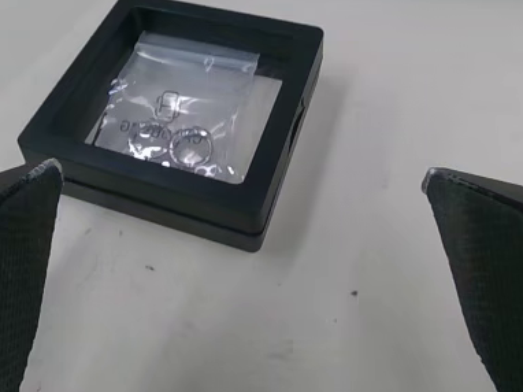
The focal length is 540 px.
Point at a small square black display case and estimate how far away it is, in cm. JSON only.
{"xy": [230, 214], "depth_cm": 12.8}
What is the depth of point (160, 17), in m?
0.173
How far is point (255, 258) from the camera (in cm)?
13.6
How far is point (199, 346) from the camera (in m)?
0.124
